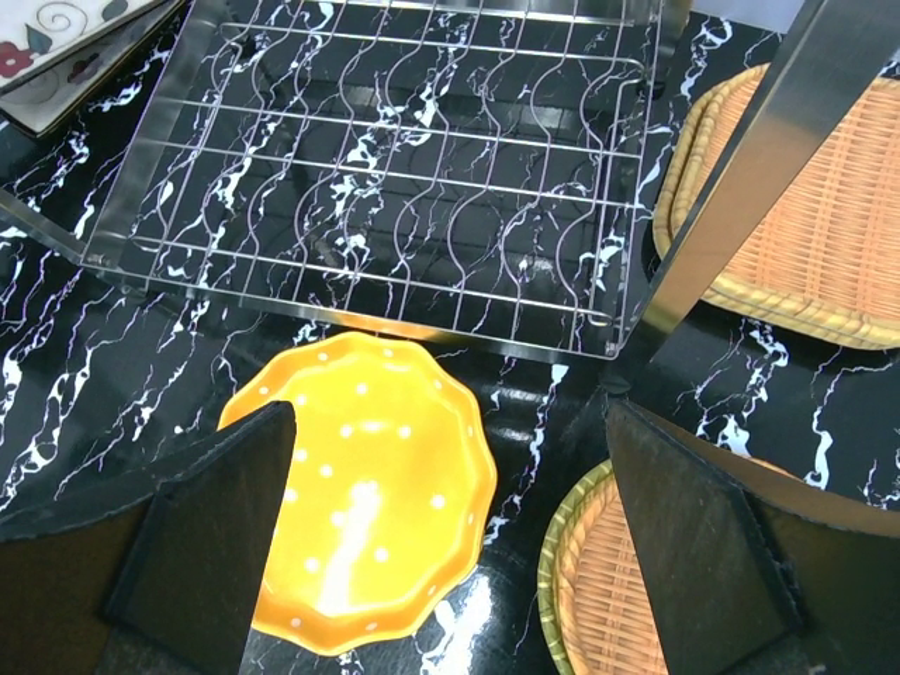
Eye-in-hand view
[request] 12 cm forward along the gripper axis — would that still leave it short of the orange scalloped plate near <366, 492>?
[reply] no
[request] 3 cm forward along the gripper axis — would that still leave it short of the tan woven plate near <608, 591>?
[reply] no
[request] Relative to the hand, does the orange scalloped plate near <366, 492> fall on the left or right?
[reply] left
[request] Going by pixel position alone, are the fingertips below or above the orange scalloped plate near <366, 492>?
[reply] above
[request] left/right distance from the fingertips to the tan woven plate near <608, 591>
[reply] 9.3 cm to the right
